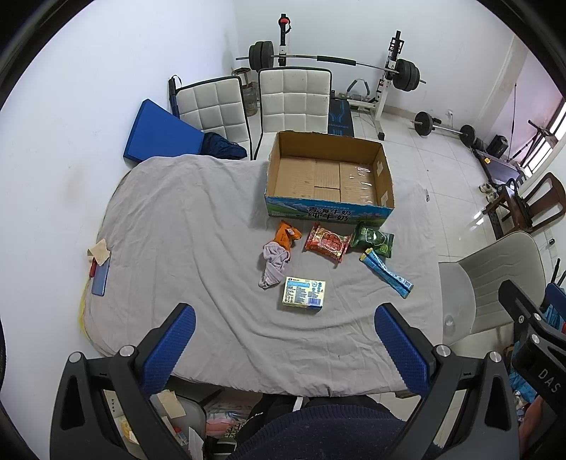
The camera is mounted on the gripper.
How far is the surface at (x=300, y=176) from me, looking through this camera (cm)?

65.5 centimeters

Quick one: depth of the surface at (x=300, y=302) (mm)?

458 millimeters

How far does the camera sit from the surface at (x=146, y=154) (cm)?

69.9 centimeters

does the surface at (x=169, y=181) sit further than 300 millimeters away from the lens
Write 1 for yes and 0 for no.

1

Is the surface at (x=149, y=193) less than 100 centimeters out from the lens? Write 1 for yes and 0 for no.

1

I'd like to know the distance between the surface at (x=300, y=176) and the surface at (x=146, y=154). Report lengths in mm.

644 millimeters

